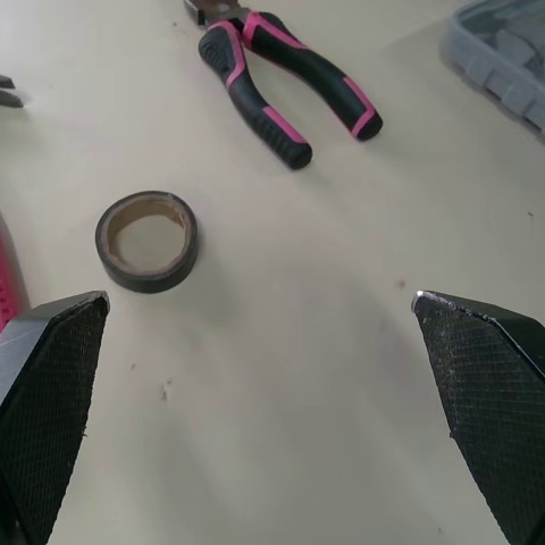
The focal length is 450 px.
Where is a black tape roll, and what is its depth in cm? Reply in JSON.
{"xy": [135, 207], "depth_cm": 18.7}
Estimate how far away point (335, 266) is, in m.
0.18
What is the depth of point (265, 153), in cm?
21.0
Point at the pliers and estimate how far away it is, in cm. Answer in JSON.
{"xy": [234, 27], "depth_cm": 23.6}
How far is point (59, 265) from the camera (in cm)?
17.8
